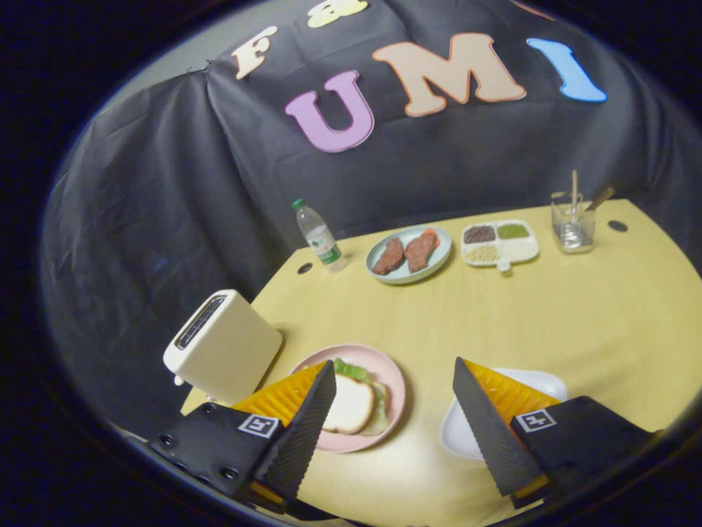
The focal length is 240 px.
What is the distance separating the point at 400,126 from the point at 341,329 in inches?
24.40

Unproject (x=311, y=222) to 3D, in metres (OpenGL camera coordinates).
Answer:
(-0.100, 0.113, -0.578)

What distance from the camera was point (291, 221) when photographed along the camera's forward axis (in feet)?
3.08

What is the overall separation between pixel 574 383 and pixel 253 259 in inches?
41.67

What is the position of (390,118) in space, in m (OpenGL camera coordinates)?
(0.086, 0.480, -0.564)

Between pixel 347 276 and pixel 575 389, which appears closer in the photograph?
pixel 575 389

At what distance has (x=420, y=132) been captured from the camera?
1.829ft

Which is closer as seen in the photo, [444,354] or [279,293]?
[444,354]

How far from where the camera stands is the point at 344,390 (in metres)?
0.28

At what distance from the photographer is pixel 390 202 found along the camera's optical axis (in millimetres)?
748

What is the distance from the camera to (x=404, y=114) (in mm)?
540

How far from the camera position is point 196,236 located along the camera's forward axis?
0.77m

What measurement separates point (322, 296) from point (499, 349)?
41.1 cm

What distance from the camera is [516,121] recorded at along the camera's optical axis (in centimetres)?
41.2

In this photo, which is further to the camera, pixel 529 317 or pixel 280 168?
pixel 280 168

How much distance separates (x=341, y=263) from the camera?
642mm

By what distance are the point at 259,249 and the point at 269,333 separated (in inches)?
24.21
